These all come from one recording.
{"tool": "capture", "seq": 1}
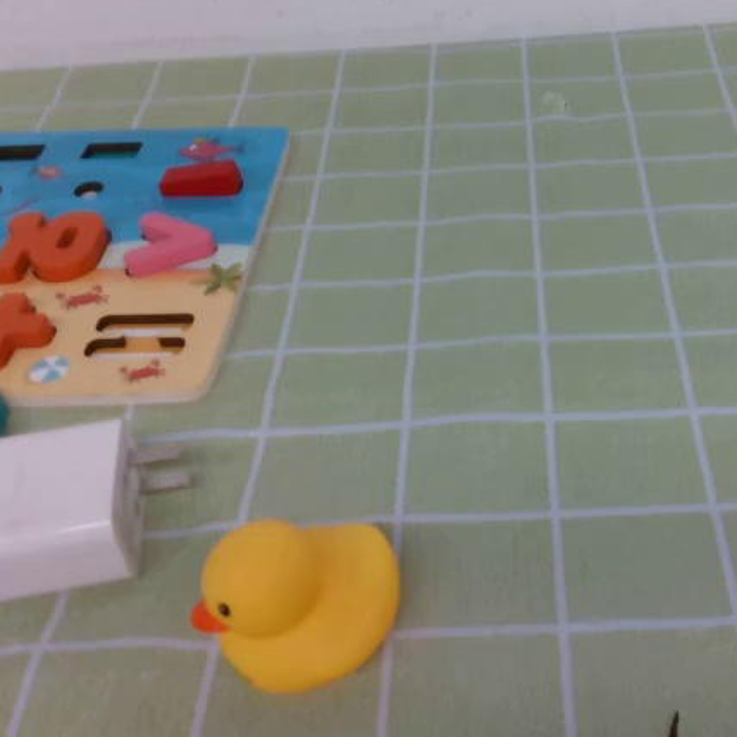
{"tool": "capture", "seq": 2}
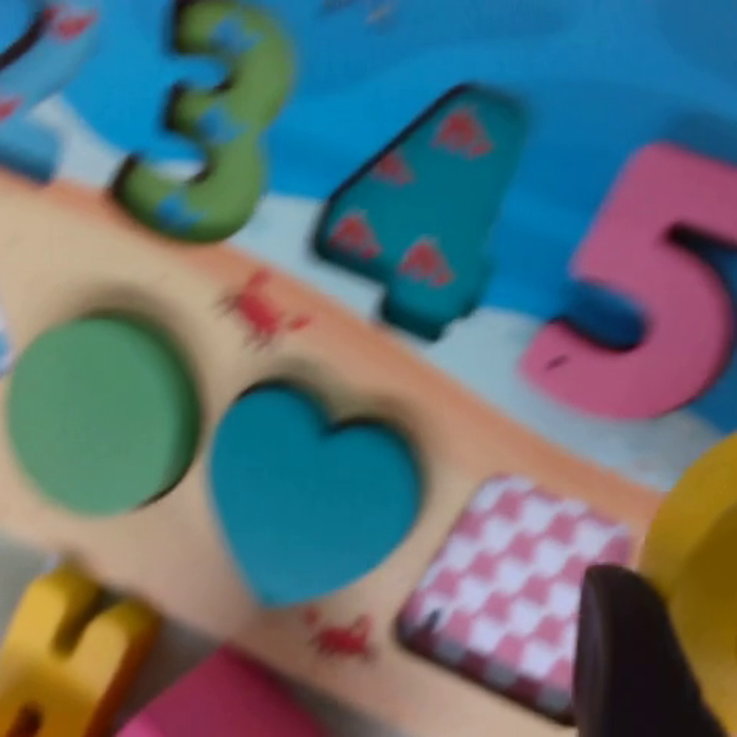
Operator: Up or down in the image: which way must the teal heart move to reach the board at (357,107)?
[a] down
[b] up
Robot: b
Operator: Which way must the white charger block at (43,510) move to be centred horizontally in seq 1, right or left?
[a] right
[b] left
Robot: a
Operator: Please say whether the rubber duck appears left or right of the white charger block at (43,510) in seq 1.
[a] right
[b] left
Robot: a
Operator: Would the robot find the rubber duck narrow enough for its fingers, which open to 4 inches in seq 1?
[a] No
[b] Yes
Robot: b
